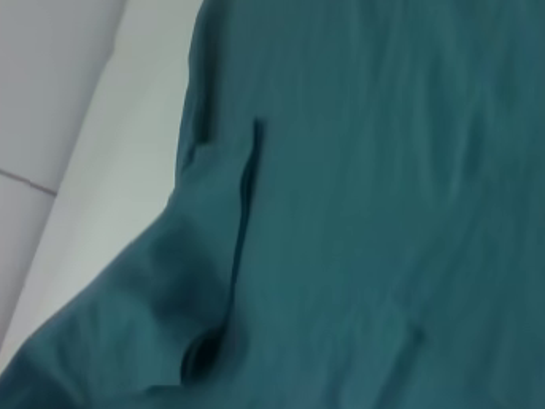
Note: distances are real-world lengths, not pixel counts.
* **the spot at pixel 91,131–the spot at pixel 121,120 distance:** 9.9 centimeters
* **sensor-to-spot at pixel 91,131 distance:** 99.2 centimeters
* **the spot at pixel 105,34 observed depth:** 108.9 centimeters
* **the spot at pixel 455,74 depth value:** 40.0 centimeters
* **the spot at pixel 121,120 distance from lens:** 90.4 centimeters
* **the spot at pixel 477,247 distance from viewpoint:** 34.6 centimeters
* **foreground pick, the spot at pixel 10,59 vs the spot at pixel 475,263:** the spot at pixel 475,263
